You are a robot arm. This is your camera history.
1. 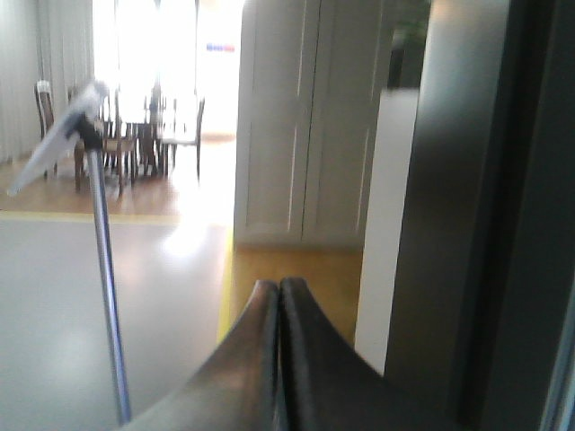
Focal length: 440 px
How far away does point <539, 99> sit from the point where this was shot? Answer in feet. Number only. 0.8
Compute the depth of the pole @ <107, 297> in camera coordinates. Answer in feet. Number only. 2.8
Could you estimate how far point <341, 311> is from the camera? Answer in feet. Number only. 6.5
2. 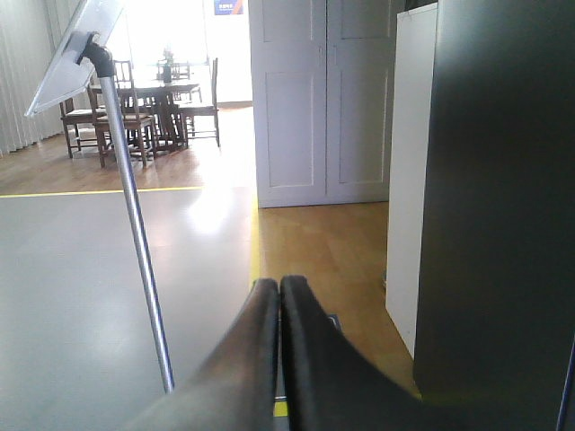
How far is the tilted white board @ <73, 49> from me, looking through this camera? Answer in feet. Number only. 2.0
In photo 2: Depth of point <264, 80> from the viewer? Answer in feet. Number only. 7.7
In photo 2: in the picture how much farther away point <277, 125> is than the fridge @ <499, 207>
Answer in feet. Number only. 5.3
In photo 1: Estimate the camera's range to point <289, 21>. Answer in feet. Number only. 7.5
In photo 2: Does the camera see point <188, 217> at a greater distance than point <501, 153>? yep
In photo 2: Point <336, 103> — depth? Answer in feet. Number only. 7.9
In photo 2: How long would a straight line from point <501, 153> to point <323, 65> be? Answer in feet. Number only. 5.5
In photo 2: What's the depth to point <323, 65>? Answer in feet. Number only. 7.6
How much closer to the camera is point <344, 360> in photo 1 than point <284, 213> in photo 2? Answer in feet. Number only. 8.0
